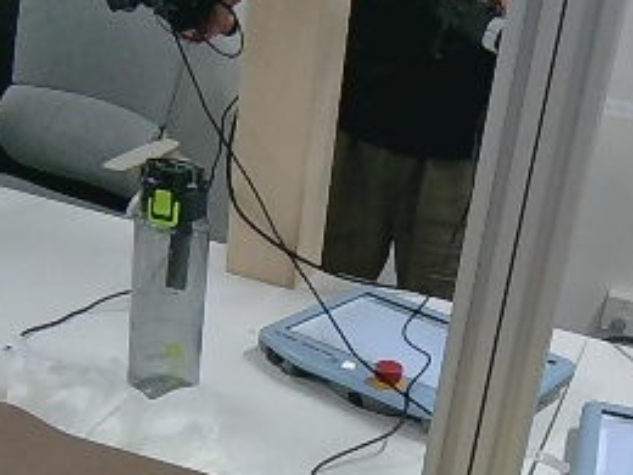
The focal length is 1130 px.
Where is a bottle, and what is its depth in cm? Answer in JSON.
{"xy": [171, 205], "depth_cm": 100.3}
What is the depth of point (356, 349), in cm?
123.3
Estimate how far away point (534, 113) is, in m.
0.624
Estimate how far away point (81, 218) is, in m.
1.517
